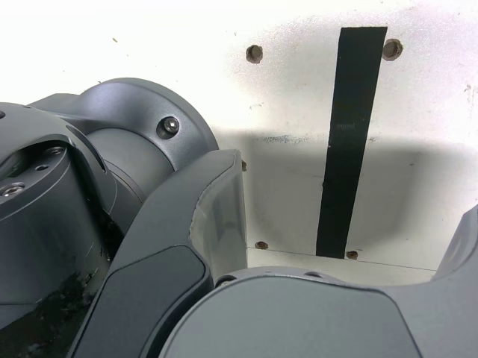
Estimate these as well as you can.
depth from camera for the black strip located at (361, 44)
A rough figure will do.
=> about 5 inches
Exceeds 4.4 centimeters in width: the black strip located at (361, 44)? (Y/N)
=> N
